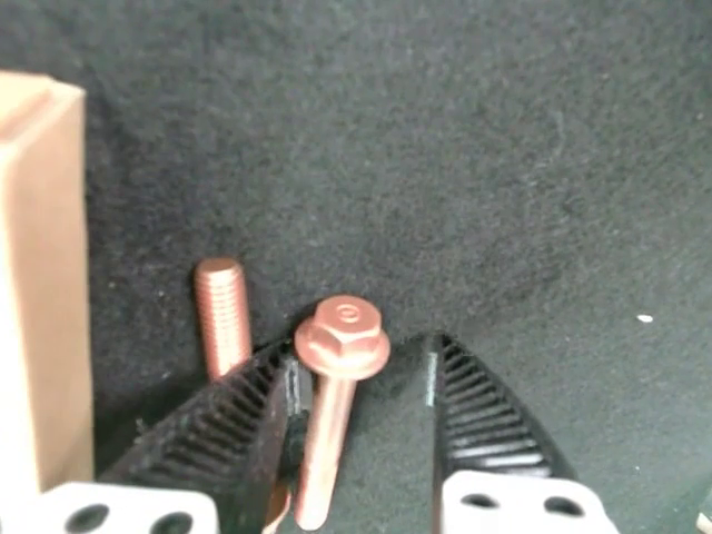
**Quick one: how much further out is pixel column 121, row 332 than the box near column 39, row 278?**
approx. 26 mm

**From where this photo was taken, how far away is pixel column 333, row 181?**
approx. 103 mm

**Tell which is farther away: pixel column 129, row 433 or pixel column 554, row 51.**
pixel column 129, row 433

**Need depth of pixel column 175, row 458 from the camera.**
approx. 85 mm

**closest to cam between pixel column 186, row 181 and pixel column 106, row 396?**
pixel column 186, row 181

